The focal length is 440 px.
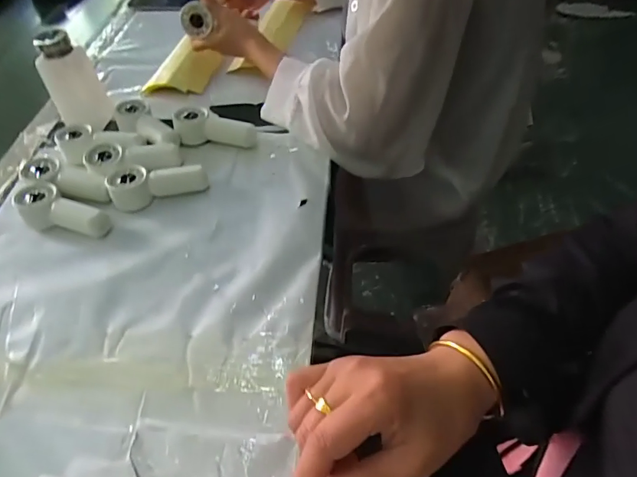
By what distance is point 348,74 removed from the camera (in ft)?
1.589

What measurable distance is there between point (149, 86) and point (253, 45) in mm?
175

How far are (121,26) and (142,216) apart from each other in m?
0.565

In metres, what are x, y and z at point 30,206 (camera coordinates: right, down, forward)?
(-0.318, -0.035, 0.477)

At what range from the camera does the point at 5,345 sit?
0.394m

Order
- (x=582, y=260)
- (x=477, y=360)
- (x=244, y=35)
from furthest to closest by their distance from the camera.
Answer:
(x=244, y=35) → (x=582, y=260) → (x=477, y=360)

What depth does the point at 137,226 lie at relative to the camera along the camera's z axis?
0.485 m

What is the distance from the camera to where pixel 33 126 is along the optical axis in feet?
2.092

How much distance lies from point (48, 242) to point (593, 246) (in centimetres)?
52.4

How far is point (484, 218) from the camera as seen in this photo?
1.411 meters

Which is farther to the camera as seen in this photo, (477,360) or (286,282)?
(286,282)

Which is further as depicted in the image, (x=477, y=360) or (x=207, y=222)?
(x=207, y=222)

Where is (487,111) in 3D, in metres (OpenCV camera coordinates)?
(0.232, -0.175, 0.633)

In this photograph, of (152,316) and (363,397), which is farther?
(152,316)

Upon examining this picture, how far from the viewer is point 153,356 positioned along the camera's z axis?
0.386 meters

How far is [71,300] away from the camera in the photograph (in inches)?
16.63

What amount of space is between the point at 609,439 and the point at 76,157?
591 mm

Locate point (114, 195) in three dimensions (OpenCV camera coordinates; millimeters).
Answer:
(-230, -48, 491)

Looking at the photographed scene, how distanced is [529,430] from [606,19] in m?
2.375

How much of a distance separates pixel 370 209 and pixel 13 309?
1.921ft

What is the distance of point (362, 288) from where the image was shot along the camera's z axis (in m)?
1.324

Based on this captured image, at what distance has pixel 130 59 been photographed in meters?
0.762

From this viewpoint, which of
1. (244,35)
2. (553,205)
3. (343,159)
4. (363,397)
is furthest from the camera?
(553,205)
